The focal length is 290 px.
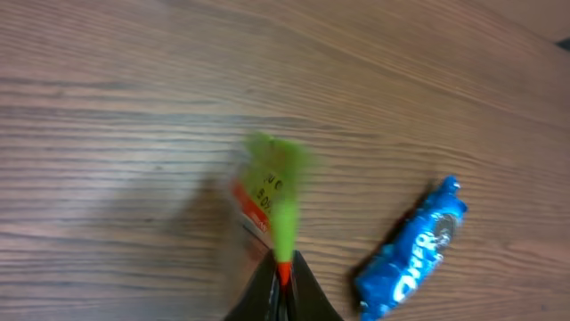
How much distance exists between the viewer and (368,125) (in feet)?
1.10

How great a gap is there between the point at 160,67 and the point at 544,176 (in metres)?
0.58

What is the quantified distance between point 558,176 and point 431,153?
289 millimetres

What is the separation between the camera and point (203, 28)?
277 mm

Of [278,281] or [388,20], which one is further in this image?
[388,20]

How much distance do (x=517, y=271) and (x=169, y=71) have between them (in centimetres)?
51.1

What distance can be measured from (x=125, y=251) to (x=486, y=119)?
48.7 centimetres

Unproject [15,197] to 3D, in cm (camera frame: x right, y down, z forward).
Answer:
(-19.0, 2.7, 20.4)

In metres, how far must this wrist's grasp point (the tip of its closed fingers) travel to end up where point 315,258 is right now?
0.20

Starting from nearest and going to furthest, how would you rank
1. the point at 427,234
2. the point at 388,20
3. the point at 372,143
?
the point at 427,234
the point at 372,143
the point at 388,20

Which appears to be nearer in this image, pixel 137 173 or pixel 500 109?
pixel 137 173

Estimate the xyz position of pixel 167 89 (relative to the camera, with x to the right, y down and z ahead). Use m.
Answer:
(-0.101, -0.062, 0.255)

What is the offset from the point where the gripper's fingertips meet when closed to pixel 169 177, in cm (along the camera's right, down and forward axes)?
(-9.6, -1.9, 15.0)

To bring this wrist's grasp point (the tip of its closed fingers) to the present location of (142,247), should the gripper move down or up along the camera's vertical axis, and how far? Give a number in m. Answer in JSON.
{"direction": "down", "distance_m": 0.036}

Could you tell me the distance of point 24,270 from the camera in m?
0.20

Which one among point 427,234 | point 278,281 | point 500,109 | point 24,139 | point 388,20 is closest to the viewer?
point 278,281

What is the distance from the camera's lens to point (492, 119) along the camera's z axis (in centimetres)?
42.7

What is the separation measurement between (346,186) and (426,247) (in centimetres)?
10.1

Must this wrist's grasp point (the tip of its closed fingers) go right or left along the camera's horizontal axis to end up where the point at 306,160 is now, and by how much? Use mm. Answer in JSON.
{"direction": "right", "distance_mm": 25}

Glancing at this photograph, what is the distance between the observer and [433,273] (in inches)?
13.48

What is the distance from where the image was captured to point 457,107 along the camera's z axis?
401 mm

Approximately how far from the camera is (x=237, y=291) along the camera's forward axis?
0.25m

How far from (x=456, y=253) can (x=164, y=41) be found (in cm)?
40.9

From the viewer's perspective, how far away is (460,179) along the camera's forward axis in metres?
0.38

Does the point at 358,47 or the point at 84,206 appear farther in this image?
the point at 358,47

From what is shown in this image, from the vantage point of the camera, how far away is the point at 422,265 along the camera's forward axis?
0.956 feet

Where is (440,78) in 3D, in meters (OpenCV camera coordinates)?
(0.218, -0.111, 0.396)
